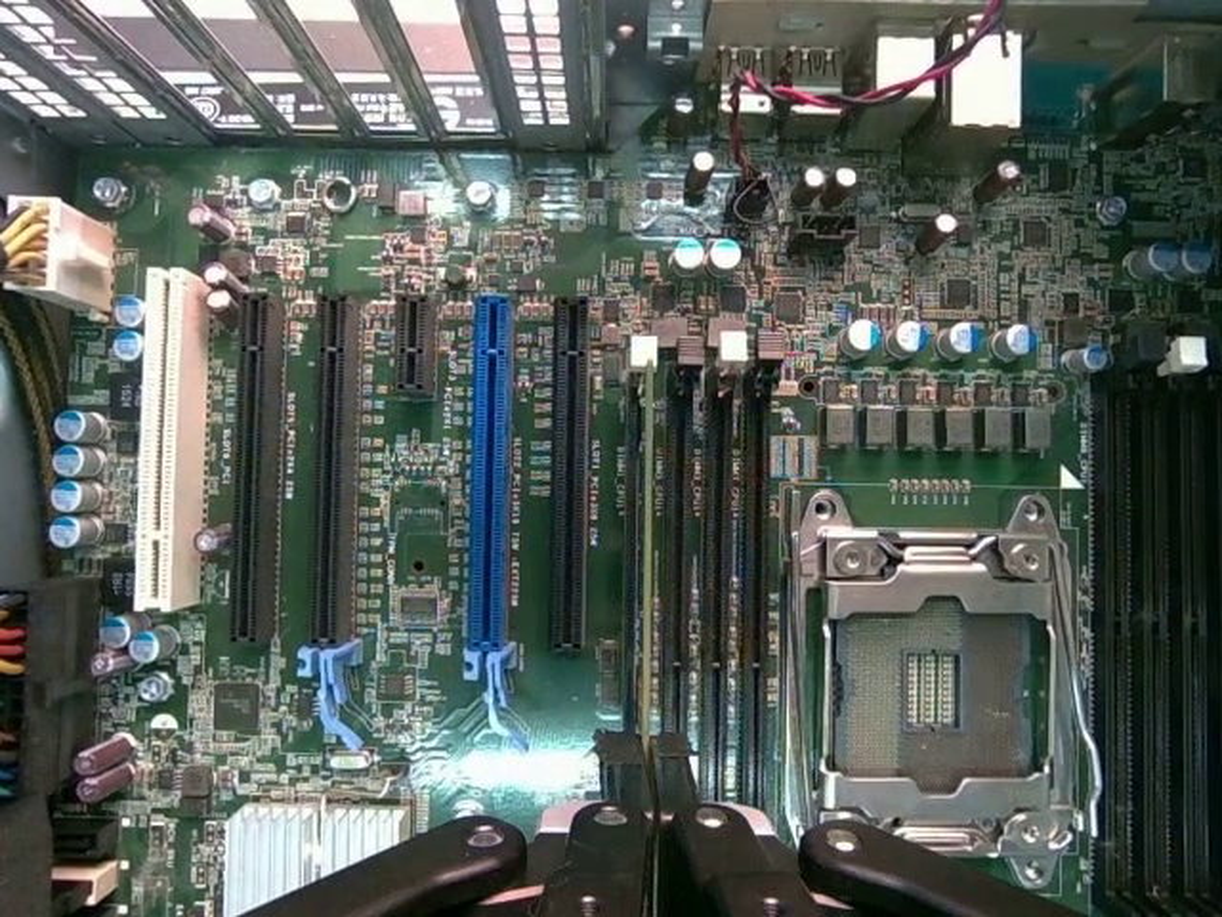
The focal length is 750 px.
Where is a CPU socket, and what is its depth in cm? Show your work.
Position in the image: (936, 669)
Opposite edges: (787, 686), (1079, 692)
Span in pixels = √((1079 - 787)² + (692 - 686)²) = 292 px
Real span ≈ 7.7 cm
Distance from the camera = focal length · real span / span in pixels = 750 · 7.7 / 292 = 19.8 cm
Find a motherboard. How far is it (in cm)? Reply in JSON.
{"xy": [442, 633], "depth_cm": 19.8}
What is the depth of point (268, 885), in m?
0.187
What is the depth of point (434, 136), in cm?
19.7
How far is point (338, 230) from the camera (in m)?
0.202
